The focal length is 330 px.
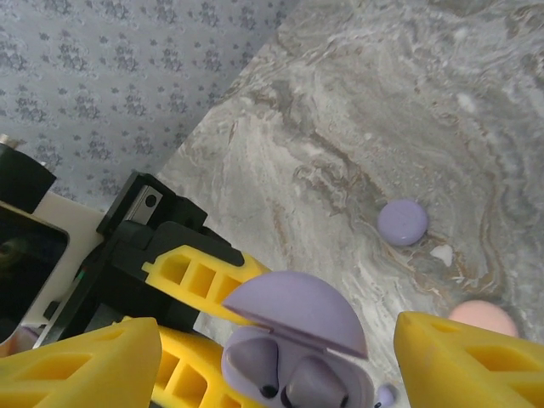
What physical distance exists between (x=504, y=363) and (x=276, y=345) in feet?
0.19

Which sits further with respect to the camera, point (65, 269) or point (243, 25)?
point (243, 25)

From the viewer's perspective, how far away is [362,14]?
53.6 centimetres

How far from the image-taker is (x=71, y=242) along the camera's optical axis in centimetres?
14.7

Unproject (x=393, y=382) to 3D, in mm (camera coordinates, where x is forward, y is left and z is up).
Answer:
(296, -108, -161)

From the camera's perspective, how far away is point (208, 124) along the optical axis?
2.138ft

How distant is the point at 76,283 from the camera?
0.14m

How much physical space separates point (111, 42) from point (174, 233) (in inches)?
22.92

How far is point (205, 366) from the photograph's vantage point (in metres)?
0.12

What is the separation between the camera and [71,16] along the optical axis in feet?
1.75

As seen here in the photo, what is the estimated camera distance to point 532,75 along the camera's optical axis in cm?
34.3

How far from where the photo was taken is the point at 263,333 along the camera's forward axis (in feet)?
0.35

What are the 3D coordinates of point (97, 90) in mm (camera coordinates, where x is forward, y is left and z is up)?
(602, 322, 207)

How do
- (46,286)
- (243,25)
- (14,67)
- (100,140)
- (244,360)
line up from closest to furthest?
(244,360)
(46,286)
(14,67)
(100,140)
(243,25)

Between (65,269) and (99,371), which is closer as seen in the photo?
(99,371)

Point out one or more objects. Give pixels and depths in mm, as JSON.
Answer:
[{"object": "lilac disc", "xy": [403, 223], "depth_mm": 333}, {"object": "pink disc", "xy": [483, 316], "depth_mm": 264}]

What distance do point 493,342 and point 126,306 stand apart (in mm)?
135

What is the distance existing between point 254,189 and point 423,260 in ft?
0.86
